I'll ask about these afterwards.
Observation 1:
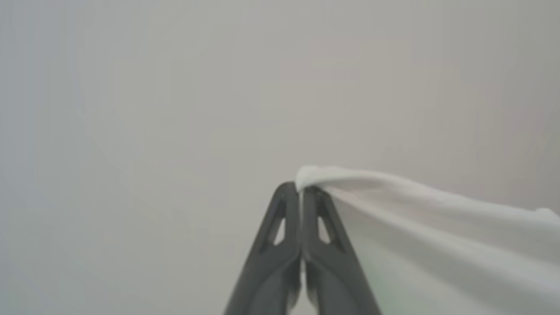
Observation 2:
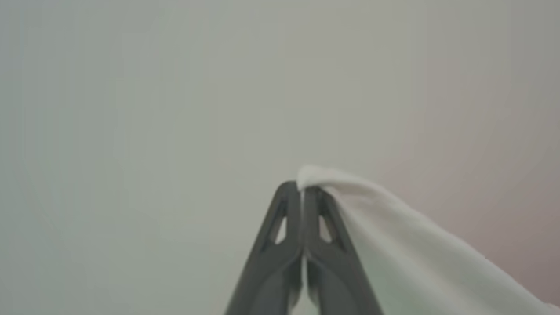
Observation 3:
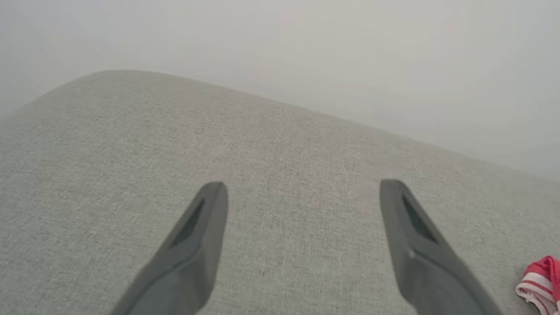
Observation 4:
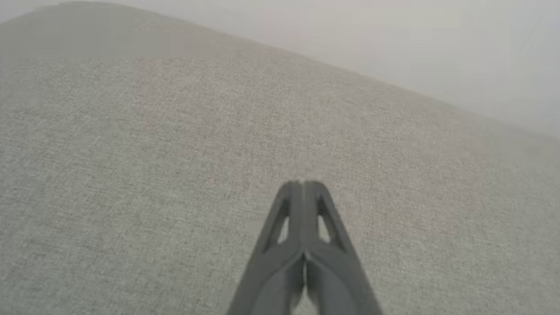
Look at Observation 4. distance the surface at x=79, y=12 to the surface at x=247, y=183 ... 309 mm
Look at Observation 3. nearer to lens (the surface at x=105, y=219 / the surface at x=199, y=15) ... The surface at x=105, y=219
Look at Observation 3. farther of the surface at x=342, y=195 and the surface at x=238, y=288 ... The surface at x=342, y=195
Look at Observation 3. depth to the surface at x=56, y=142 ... 331 mm
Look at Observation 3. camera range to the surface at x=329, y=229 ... 290 mm
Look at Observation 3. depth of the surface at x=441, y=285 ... 70 mm
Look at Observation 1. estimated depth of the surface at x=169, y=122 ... 426 mm
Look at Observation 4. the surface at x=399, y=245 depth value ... 246 mm
